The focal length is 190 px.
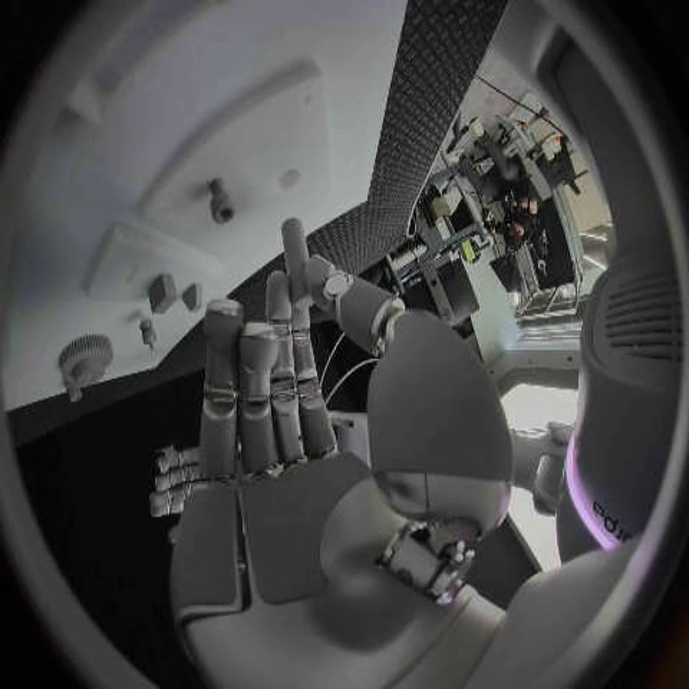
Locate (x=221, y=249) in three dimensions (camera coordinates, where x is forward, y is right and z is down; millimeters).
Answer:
(141, -102, -66)

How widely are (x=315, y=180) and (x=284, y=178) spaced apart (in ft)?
0.10

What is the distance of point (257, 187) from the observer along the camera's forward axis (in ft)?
0.35

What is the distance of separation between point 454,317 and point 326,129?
1.38m

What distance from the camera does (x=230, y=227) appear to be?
12.6cm

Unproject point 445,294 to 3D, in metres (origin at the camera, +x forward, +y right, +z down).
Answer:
(1.206, 0.732, -0.276)

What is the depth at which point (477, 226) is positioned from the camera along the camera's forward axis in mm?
979

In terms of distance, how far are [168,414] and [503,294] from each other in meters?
4.60

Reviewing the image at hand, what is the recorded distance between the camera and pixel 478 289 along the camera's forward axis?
127.28 inches

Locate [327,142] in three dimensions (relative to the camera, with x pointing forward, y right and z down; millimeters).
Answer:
(106, -8, -111)

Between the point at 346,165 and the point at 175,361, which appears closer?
the point at 346,165

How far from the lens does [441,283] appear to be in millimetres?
1257

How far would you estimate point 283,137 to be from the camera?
0.272 feet

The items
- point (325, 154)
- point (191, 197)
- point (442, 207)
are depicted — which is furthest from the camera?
point (442, 207)

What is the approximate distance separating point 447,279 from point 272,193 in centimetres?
142.5

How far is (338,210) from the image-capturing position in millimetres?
207

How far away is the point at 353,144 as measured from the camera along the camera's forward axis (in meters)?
0.12

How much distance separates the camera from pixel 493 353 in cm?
343.1

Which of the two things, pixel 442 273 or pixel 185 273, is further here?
pixel 442 273

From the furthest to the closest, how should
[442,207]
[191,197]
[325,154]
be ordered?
[442,207], [325,154], [191,197]

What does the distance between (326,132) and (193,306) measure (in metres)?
0.16

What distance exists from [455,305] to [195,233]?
4.837 feet

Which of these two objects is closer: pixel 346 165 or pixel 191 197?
pixel 191 197
